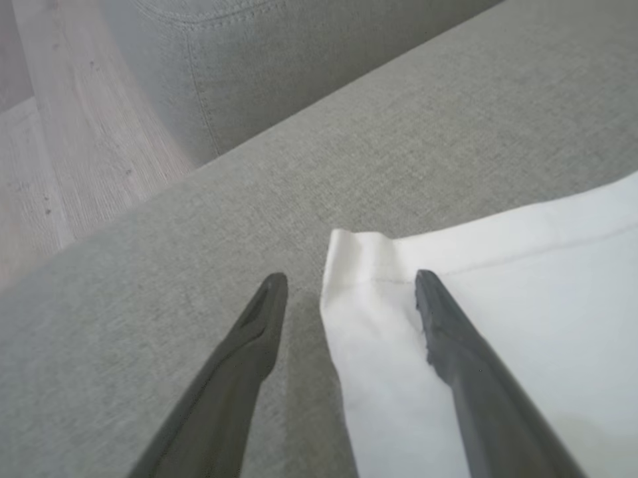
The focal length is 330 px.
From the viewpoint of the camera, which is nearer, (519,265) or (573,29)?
(519,265)

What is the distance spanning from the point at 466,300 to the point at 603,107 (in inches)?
4.11

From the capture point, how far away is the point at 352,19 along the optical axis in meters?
0.275

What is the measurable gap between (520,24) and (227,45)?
0.663ft

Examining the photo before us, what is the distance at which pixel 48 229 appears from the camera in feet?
1.983

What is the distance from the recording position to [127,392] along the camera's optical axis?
0.108m

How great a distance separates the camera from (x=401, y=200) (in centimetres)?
12.2

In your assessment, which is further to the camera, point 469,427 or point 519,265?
point 519,265

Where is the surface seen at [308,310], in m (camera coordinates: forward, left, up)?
(0.110, 0.004, -0.024)

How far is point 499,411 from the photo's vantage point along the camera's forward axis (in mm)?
56

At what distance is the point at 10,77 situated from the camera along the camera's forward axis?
0.795 m

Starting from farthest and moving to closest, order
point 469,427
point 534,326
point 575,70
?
point 575,70, point 534,326, point 469,427

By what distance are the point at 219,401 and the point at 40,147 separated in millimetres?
850

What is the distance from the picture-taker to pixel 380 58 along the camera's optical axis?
30.2 cm

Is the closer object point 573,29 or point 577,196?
point 577,196

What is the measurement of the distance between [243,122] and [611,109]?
0.263m

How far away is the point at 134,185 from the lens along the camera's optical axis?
61.2 centimetres

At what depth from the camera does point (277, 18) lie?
257 mm

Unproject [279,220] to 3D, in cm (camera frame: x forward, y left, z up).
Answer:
(13.1, 1.5, 0.7)

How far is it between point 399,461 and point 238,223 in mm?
100

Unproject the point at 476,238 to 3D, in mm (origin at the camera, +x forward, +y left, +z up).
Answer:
(109, -55, 0)

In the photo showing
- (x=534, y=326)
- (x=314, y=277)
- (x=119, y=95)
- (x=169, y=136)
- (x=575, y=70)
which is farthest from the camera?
(x=119, y=95)

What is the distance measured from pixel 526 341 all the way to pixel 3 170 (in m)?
0.917
